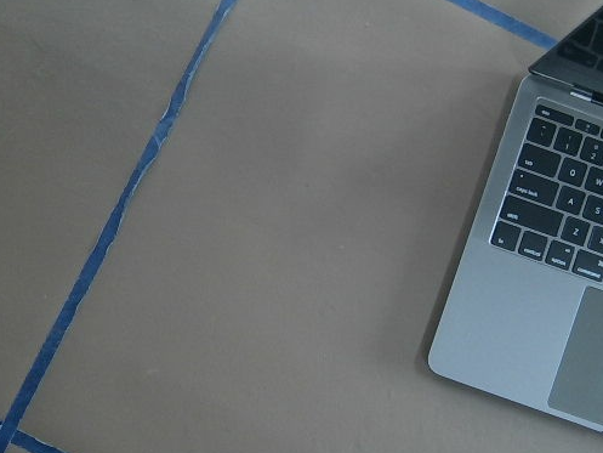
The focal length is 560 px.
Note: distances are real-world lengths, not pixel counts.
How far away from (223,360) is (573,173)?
26.7 cm

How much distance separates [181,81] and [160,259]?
0.121 meters

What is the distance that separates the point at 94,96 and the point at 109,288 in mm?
130

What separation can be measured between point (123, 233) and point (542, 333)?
0.947 feet

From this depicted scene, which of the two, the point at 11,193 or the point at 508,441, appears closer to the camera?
the point at 508,441

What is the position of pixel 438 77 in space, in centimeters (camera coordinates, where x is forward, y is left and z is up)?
(38.7, -9.4, 10.2)

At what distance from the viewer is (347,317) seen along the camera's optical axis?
37.6cm

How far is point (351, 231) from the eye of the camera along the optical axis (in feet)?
1.248

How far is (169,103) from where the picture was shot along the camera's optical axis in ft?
1.284

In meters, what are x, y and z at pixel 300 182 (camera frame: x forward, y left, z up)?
(0.384, 0.001, 0.029)

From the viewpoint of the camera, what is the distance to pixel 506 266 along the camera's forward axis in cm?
37.1

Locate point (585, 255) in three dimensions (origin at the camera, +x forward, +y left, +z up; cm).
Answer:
(36.9, -19.1, -1.9)

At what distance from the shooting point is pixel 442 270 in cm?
37.6

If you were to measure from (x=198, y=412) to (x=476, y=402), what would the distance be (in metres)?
0.185

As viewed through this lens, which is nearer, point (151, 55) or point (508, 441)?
point (508, 441)

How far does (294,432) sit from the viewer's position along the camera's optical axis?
371 mm

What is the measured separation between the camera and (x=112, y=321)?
14.98 inches

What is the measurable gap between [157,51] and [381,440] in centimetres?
30.2

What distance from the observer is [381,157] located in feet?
1.259

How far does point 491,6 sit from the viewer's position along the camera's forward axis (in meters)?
0.390

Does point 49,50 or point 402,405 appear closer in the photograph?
point 402,405
